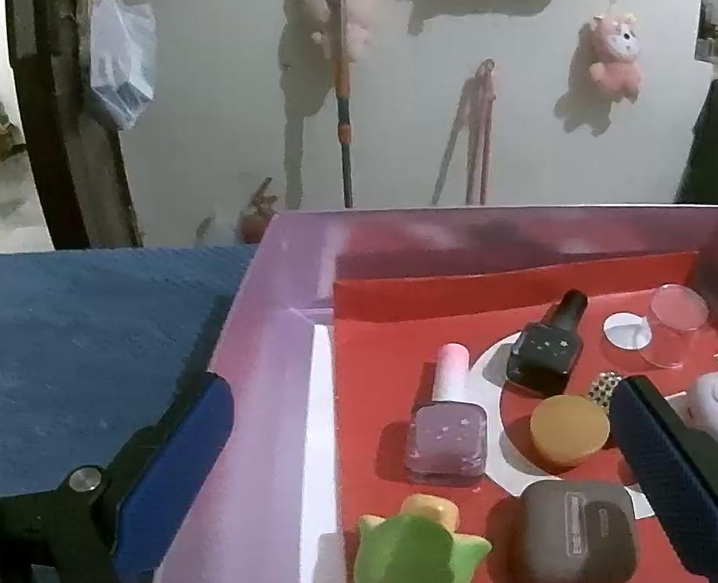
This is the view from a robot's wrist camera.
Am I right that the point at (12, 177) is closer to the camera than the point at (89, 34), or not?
No
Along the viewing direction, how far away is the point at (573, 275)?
In camera coordinates, the point at (573, 275) has a depth of 11.1 inches.
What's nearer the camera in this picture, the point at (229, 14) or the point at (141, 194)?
The point at (229, 14) and the point at (141, 194) differ in depth, and the closer of them is the point at (229, 14).
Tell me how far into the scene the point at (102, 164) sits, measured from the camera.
The estimated depth of the point at (102, 164) from the camera is 37.3 inches.
